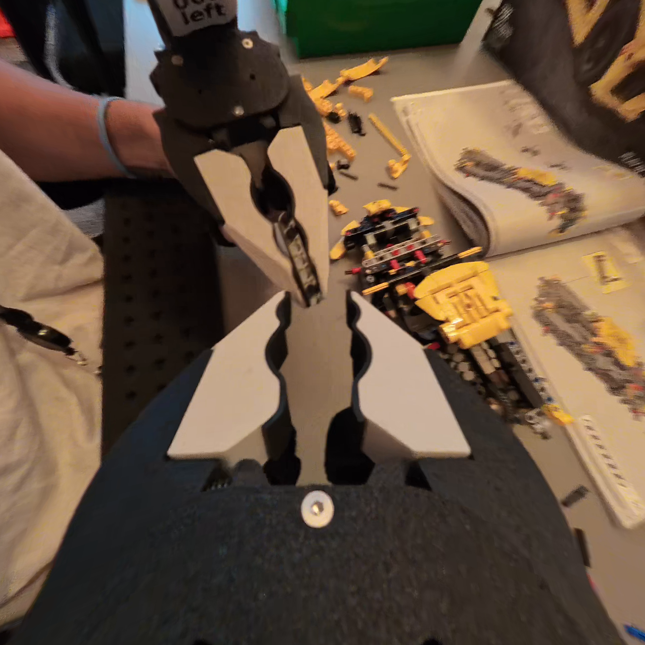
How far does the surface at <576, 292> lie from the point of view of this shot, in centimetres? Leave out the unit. 28.6
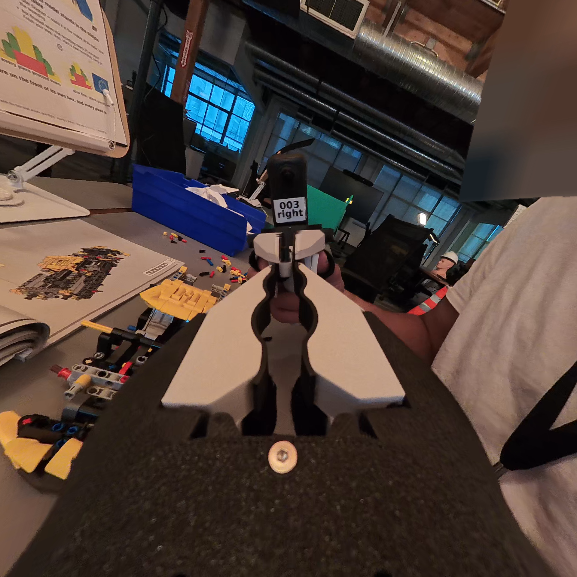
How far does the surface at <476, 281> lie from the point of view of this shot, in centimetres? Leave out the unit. 34.9
